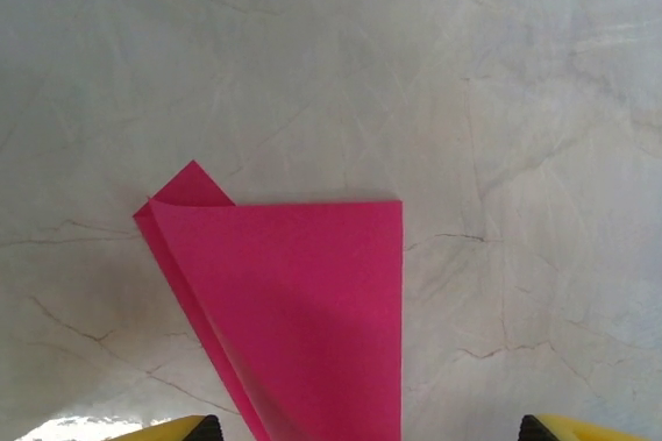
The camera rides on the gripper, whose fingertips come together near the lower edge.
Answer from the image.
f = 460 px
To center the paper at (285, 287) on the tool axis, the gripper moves 2 cm left and 1 cm up.
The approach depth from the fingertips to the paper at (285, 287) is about 4 cm.
